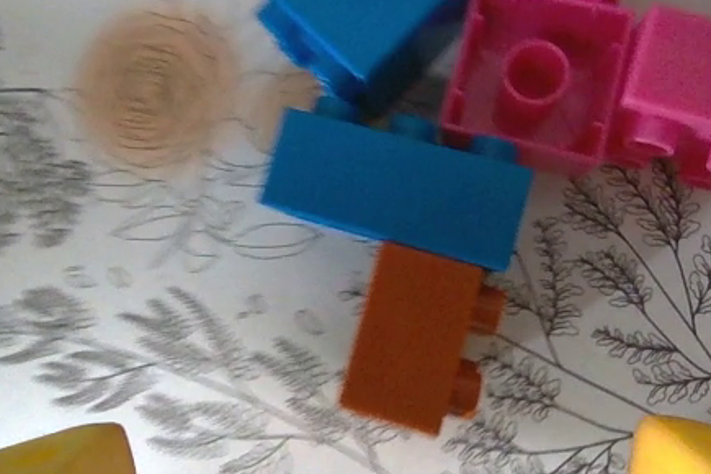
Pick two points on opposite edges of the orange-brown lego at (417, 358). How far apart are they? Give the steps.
Actual size ≈ 3.1 cm
Edges: (399, 426), (445, 259)
Size in the image = √((445 − 399)² + (426 − 259)²) = 173 px
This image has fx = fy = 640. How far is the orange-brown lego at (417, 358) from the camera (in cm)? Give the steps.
Distance = focal length × actual size / size in the image = 640 × 3.1 / 173 = 11.5 cm
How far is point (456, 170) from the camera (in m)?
0.116
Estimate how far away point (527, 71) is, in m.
0.130
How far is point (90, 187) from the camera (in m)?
0.157
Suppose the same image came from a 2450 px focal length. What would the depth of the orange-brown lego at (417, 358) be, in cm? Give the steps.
Distance = focal length × actual size / size in the image = 2450 × 3.1 / 173 = 43.9 cm
